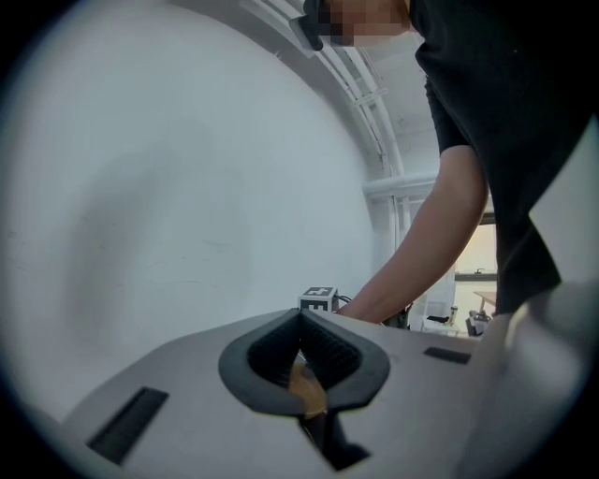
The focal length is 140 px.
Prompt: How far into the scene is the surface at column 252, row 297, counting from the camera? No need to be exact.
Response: 61 cm.

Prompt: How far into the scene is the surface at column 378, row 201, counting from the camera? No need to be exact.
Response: 201 cm.

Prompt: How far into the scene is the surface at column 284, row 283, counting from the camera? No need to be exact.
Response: 76 cm.

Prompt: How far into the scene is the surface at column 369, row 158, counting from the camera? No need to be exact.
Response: 202 cm.

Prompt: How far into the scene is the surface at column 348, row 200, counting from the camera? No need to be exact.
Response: 140 cm.

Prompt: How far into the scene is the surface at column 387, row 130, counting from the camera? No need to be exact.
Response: 141 cm.

